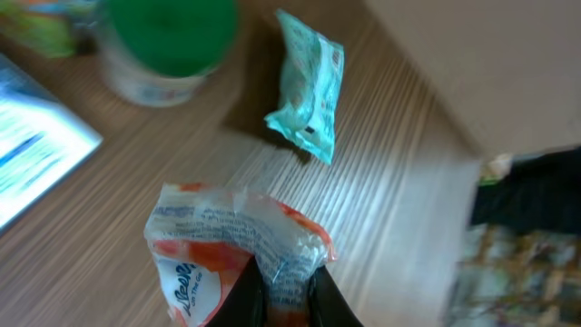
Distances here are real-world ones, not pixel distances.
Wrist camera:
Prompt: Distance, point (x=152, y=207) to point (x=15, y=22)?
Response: Around 13.7 cm, point to point.

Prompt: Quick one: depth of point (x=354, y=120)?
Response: Depth: 32.5 cm.

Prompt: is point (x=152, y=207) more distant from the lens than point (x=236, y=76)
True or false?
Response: False

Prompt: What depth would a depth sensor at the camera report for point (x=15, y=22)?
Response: It's roughly 17.5 cm from the lens.

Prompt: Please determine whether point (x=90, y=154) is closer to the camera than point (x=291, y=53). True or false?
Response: True

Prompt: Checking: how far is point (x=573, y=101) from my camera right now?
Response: Roughly 35.6 cm from the viewpoint.

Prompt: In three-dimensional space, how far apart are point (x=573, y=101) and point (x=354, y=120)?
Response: About 27.7 cm.

